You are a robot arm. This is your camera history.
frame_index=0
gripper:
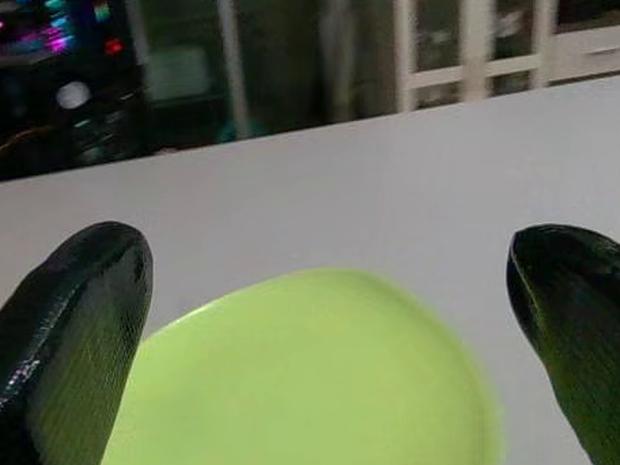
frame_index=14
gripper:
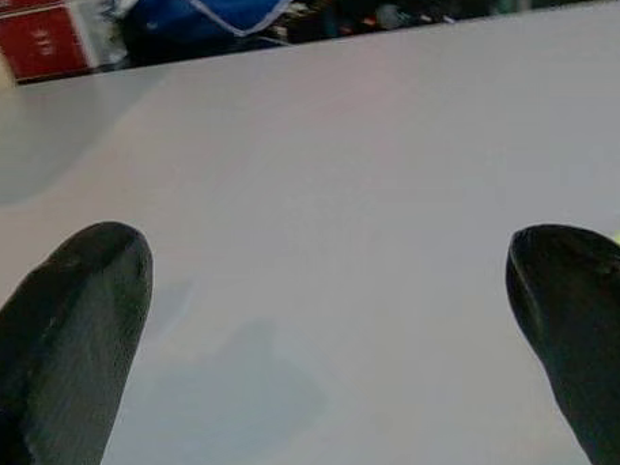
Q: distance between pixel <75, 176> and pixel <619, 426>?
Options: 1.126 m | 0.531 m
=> 0.531 m
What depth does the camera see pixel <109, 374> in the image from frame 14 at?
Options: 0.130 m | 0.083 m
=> 0.083 m
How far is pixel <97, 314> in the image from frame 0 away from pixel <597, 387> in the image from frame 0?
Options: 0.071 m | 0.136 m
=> 0.071 m
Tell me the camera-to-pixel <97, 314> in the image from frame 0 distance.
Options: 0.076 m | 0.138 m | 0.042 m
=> 0.076 m
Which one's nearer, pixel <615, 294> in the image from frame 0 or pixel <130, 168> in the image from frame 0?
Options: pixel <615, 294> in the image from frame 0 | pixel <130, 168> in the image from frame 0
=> pixel <615, 294> in the image from frame 0
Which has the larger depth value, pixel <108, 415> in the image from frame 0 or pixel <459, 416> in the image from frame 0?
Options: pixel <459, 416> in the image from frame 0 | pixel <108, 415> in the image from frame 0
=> pixel <459, 416> in the image from frame 0
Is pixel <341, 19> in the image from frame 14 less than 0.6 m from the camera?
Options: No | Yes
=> No
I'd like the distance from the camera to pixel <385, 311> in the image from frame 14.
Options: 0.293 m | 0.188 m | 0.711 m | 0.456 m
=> 0.293 m
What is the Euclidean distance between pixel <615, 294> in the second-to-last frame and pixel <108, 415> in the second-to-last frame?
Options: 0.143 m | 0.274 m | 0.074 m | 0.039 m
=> 0.074 m
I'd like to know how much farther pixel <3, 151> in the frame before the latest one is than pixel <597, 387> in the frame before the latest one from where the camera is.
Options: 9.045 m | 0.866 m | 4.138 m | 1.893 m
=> 0.866 m
